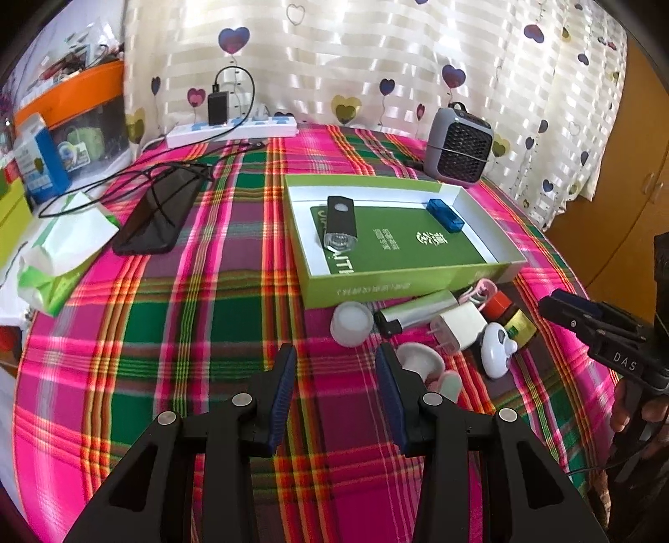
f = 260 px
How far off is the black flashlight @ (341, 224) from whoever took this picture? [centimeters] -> The black flashlight @ (341, 224) sits about 22.1 cm away.
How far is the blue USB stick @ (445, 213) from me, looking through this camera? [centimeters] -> Estimated at 28.6 cm.
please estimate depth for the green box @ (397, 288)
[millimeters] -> The green box @ (397, 288) sits about 193 mm away.
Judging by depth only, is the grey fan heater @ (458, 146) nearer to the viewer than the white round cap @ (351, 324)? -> No.
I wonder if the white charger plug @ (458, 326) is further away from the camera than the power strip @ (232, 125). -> No.
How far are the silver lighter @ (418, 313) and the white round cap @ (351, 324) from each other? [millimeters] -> It's about 58 mm.
